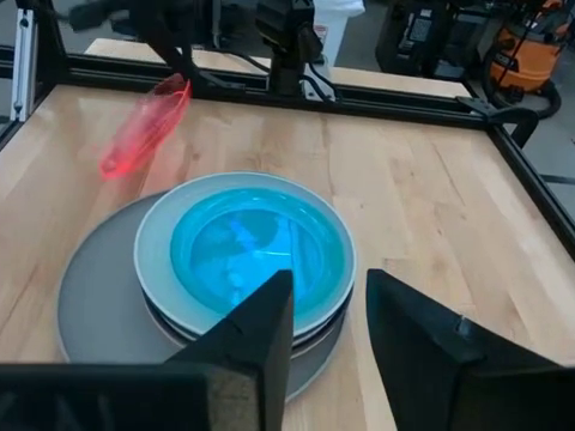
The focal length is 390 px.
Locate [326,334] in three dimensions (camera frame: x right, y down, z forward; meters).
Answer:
(0.032, 0.099, 0.320)

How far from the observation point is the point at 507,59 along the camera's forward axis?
2.58 meters

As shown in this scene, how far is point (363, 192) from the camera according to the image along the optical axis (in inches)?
19.94

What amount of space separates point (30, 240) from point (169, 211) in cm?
15.2

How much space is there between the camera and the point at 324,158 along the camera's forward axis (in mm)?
546

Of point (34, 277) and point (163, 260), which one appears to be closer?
point (163, 260)

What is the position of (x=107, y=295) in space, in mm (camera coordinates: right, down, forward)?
(-159, 70, 340)

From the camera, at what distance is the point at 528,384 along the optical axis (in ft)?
0.14

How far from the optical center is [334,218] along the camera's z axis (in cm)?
37.4

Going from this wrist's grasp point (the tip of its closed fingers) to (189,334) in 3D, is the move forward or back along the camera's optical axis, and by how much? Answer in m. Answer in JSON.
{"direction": "forward", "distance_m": 0.177}

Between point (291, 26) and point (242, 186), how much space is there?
285 millimetres

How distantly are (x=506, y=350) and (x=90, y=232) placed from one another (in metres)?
0.39

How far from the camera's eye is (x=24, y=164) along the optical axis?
0.46 meters

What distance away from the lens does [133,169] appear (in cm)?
47.5

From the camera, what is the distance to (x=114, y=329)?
12.57 inches

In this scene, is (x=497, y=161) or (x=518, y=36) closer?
(x=497, y=161)

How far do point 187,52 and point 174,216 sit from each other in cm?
19.8

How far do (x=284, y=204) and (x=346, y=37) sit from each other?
299.0 centimetres

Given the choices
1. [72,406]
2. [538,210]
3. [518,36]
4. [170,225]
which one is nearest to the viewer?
[72,406]

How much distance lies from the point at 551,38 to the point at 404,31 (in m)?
0.98

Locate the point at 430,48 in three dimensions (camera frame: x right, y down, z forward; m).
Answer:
(0.950, -1.110, 2.560)

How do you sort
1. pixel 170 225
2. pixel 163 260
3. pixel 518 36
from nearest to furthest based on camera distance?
pixel 163 260 → pixel 170 225 → pixel 518 36

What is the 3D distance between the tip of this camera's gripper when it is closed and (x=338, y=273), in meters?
0.23

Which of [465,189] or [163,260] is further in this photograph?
[465,189]

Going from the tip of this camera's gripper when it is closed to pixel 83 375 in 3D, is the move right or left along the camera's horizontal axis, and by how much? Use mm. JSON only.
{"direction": "left", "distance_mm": 30}

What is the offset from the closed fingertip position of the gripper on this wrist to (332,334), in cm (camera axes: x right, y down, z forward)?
(2.8, 8.5, 22.8)

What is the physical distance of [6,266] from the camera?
35.7cm
